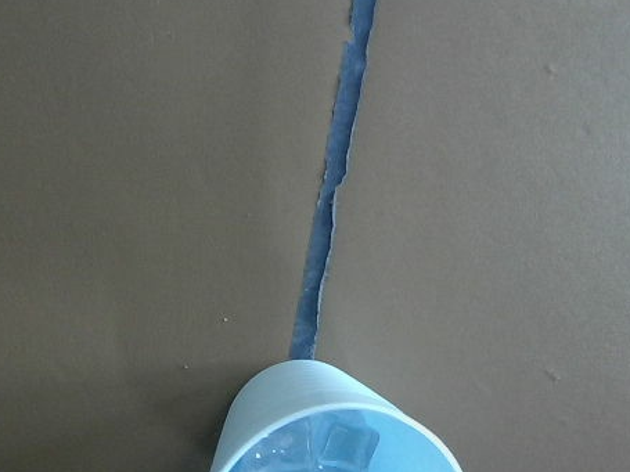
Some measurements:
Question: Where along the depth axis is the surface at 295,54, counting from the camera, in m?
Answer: around 0.243 metres

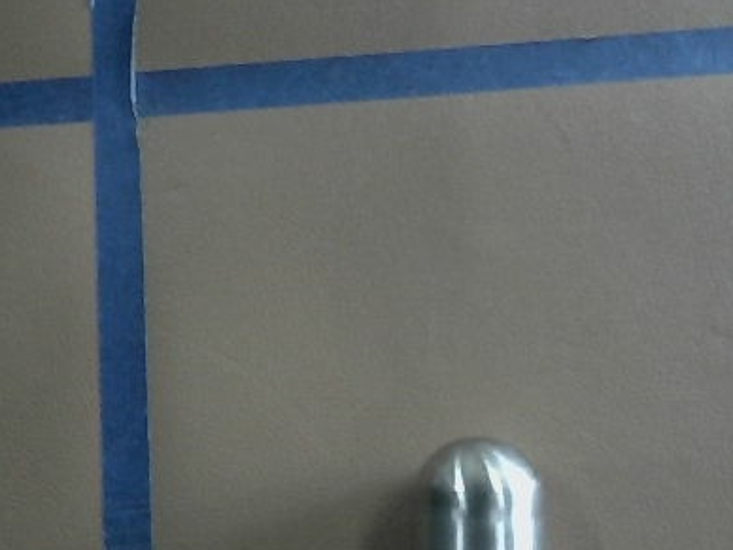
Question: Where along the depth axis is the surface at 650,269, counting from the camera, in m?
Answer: around 0.173 metres

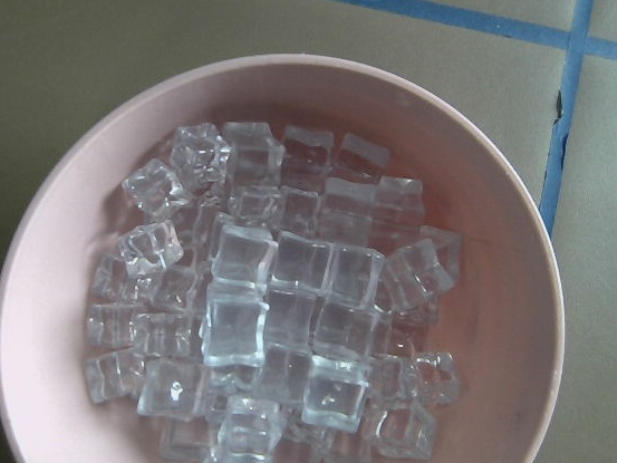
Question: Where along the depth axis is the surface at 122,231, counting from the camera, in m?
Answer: around 0.223 metres

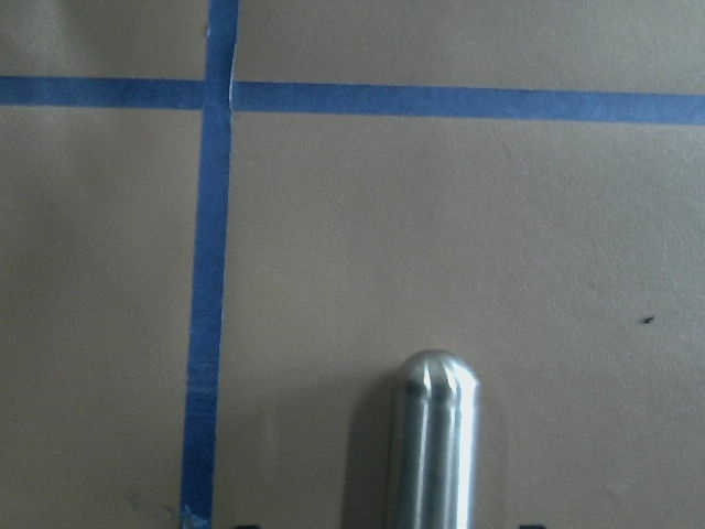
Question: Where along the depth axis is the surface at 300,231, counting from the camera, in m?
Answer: around 0.160 metres

